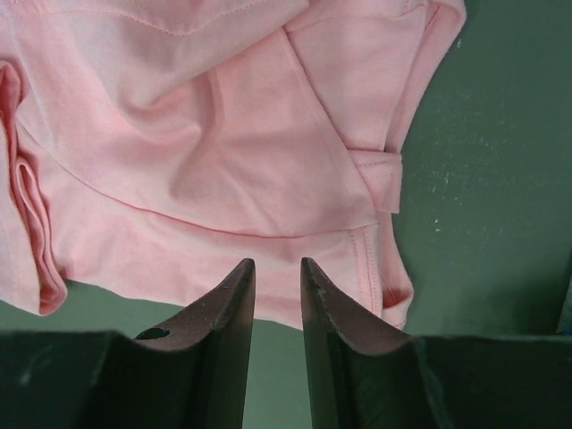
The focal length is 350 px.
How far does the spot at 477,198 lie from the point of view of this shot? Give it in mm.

approx. 173 millimeters

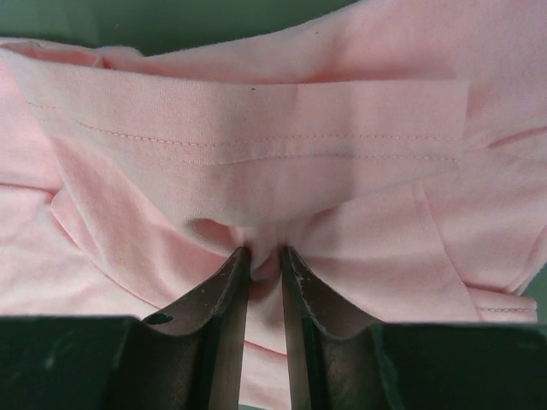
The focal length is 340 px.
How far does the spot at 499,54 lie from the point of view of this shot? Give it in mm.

approx. 105 millimeters

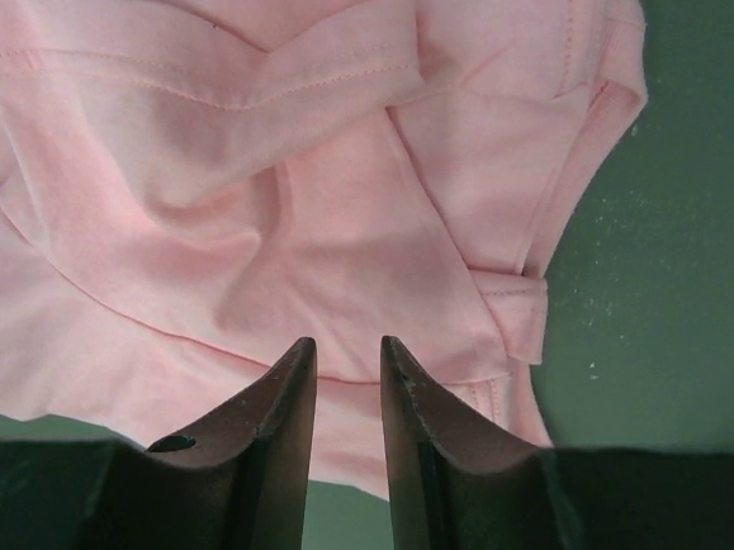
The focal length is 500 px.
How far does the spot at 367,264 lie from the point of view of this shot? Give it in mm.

approx. 173 millimeters

